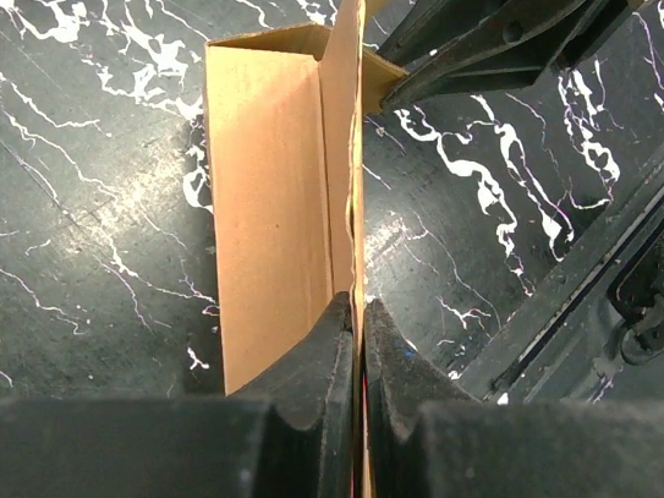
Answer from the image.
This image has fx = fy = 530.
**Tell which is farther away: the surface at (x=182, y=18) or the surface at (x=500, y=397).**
the surface at (x=500, y=397)

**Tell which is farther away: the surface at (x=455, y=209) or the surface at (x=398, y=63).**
the surface at (x=455, y=209)

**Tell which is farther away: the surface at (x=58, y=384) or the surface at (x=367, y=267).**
the surface at (x=367, y=267)

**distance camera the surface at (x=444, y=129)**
0.365m

